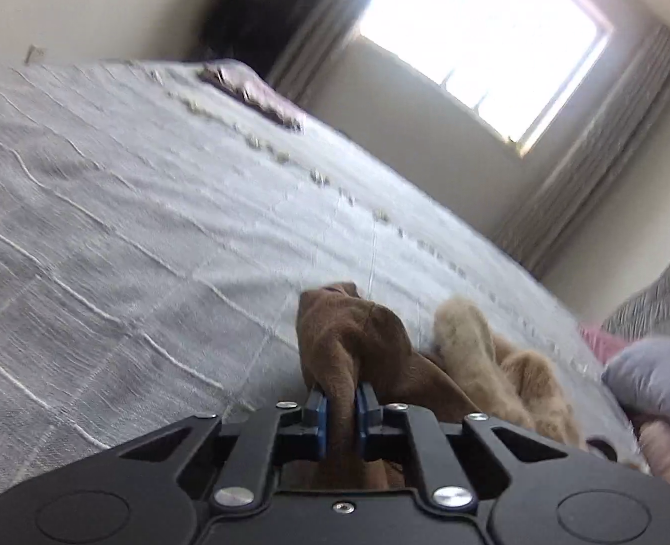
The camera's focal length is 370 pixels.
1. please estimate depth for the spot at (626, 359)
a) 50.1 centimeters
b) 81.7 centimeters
b
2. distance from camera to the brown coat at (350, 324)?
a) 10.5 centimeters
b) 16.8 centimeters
b
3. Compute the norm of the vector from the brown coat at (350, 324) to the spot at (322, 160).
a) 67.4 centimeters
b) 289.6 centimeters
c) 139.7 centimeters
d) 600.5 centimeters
a
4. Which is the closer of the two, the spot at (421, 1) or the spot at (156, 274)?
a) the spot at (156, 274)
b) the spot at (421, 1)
a
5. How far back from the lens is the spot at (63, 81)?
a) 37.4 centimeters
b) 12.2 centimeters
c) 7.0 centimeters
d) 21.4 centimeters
a
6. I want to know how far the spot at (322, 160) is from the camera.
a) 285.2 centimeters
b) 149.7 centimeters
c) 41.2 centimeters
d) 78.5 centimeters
d
